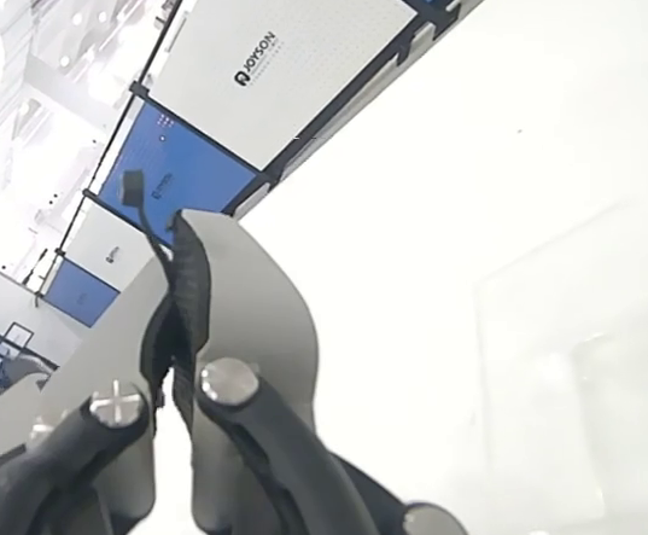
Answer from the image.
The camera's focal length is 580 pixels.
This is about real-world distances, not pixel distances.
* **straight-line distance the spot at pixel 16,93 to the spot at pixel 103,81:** 1.19m.
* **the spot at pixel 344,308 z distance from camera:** 0.39m.
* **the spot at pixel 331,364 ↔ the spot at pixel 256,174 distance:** 2.95m.
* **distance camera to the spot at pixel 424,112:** 0.46m.
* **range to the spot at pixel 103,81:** 6.81m.
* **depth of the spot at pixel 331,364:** 0.36m.
